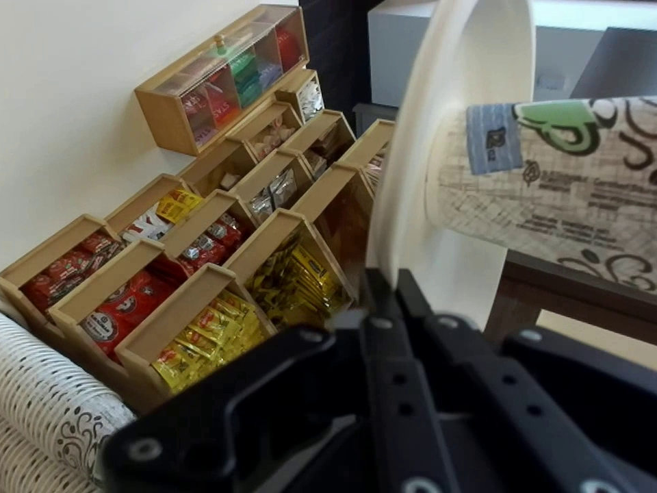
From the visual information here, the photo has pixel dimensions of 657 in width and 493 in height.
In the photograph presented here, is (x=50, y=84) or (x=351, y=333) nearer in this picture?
(x=351, y=333)

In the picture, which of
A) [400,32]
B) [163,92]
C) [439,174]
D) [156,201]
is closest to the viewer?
[439,174]

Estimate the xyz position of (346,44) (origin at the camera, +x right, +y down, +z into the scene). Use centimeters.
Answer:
(9.8, -114.2, 285.5)

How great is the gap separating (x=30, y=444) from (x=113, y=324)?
16.1 cm

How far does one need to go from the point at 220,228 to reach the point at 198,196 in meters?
0.091

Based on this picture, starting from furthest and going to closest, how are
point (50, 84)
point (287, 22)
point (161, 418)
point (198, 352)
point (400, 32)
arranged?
point (400, 32)
point (287, 22)
point (50, 84)
point (198, 352)
point (161, 418)

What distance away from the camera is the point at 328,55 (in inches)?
107.04

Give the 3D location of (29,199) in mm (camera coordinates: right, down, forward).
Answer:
(-424, -67, 685)

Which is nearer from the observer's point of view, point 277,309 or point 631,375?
point 631,375

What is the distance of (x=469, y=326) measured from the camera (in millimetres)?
130

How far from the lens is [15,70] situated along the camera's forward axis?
2.044ft

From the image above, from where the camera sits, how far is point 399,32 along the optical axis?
9.366 ft

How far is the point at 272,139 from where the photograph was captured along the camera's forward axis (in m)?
1.078

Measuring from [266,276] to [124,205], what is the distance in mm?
314

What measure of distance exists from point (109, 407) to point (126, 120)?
47.9 centimetres

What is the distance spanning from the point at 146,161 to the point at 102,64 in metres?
0.177

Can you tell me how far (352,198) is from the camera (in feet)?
2.948

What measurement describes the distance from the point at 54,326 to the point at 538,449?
0.719m

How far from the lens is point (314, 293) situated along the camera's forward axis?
31.08 inches

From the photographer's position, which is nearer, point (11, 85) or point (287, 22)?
point (11, 85)

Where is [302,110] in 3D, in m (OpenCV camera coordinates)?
(-0.059, -0.303, 1.119)

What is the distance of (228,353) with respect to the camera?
2.055ft

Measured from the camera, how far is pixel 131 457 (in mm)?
81
